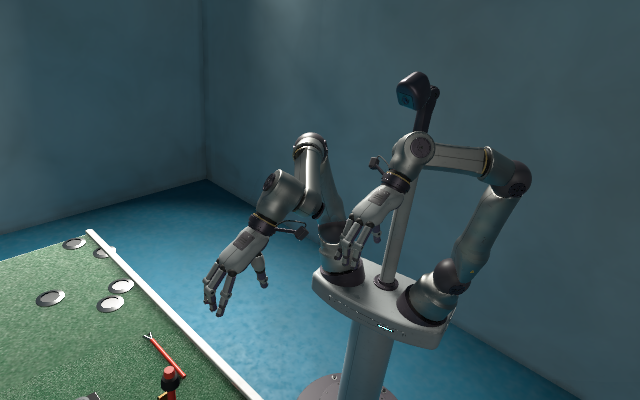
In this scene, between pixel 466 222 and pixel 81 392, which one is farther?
pixel 466 222

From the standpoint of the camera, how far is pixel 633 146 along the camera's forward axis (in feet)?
5.300

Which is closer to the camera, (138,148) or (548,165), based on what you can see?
(548,165)

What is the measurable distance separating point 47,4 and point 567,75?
9.703ft

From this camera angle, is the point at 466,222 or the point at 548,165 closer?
the point at 548,165

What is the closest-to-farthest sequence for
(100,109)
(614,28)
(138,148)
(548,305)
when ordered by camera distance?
(614,28), (548,305), (100,109), (138,148)

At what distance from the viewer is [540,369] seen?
2147mm

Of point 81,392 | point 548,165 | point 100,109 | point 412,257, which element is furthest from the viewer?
point 100,109

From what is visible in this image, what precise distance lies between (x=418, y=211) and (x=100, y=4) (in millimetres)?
2530

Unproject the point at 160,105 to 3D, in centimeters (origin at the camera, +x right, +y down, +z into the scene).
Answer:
(-132.1, -78.3, 327.7)

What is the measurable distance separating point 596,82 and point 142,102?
9.813 ft

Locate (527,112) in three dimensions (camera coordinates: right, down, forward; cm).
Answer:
(96.6, -40.7, 184.2)

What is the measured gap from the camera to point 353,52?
238.2cm

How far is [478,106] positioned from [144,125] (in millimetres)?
2565

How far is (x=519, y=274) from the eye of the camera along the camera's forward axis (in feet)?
6.821

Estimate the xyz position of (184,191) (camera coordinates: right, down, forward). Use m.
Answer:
(-1.242, -0.078, 3.625)

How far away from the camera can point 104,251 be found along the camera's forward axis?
1452 mm

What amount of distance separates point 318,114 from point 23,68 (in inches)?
74.64

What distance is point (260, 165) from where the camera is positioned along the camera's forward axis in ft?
10.783

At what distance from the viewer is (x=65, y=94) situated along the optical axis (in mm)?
2735

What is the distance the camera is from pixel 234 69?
3.168m

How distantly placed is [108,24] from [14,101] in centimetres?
80.0

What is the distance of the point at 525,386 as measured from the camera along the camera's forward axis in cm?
208.0
